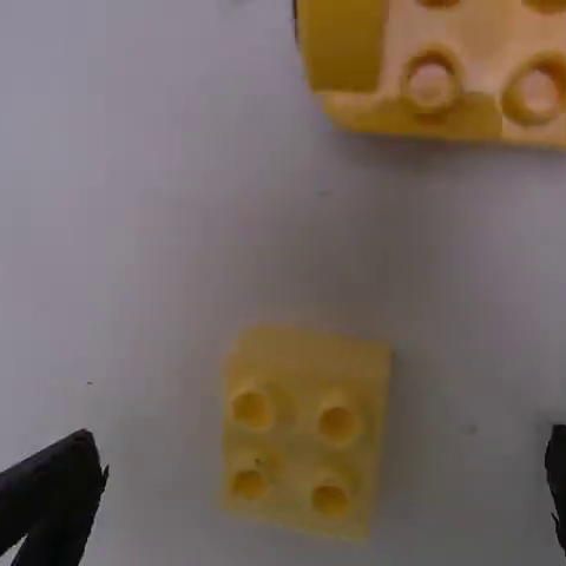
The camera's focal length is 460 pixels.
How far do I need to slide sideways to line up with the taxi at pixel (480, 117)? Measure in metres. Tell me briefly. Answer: 0.024 metres to the right.
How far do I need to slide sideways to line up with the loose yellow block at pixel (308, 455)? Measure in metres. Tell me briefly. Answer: 0.003 metres to the left.
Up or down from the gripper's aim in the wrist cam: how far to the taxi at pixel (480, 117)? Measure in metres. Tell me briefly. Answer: I'd say 0.065 metres up.
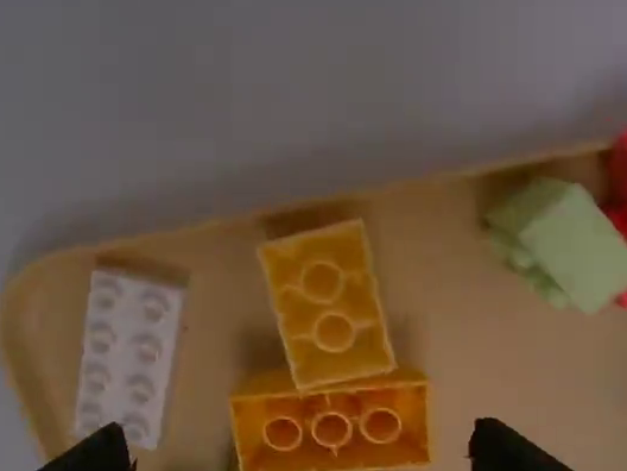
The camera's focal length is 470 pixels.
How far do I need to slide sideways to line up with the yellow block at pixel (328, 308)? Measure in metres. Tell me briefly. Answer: 0.008 metres to the right.
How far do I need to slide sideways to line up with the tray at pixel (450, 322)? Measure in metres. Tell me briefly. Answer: 0.053 metres to the right.
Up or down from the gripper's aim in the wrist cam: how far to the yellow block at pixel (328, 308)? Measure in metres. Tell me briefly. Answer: I'd say 0.002 metres up.
